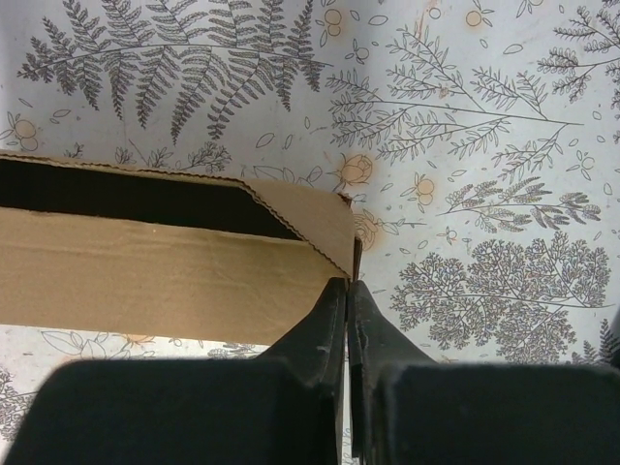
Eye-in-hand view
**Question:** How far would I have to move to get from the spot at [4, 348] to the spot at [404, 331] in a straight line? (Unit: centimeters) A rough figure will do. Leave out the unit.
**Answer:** 26

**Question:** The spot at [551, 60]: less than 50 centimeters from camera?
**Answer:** Yes

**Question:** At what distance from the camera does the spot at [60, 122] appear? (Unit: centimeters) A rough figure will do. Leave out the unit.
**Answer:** 24

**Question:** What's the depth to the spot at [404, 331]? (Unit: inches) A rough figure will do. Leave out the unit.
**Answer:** 11

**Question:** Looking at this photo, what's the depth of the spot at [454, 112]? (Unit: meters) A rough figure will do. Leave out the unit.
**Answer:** 0.24

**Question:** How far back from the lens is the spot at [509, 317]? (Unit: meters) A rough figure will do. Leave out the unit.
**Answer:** 0.28

